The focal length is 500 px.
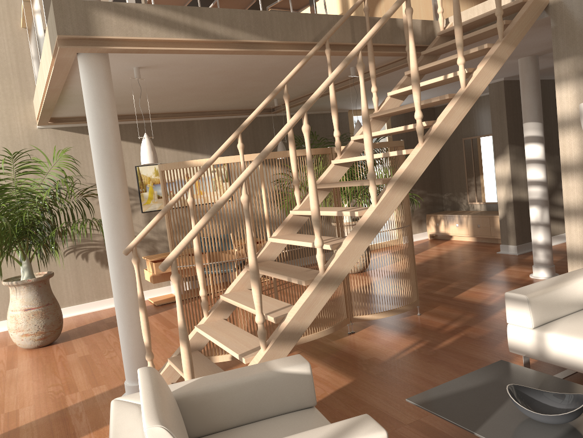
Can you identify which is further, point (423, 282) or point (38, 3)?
point (423, 282)

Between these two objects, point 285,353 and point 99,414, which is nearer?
point 285,353

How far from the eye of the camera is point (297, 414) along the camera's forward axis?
7.39 feet

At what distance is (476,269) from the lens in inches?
251

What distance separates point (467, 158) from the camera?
882 centimetres

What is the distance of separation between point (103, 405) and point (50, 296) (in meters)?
2.09

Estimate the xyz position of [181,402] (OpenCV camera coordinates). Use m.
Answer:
(-0.47, 0.78, 2.15)

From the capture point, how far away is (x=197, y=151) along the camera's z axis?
7.17 metres

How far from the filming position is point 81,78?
3.40 m

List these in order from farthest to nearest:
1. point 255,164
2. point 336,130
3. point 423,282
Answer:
point 423,282, point 336,130, point 255,164

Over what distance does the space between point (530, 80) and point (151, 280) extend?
5.01 metres

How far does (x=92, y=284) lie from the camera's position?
654 centimetres

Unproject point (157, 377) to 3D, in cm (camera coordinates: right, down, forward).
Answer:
(-53, 62, 199)

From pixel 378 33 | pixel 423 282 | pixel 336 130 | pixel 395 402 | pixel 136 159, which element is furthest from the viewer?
pixel 136 159

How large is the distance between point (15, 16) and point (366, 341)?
5.54 metres

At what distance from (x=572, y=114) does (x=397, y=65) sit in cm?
193

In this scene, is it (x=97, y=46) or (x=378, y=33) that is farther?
(x=378, y=33)

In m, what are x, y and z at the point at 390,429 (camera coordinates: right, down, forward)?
(0.55, 1.16, 2.79)

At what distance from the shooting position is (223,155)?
7364 mm

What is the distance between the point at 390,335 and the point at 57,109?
4.35m

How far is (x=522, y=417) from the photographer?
2178 mm

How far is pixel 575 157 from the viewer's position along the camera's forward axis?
148 inches

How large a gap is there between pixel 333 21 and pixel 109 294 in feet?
14.9
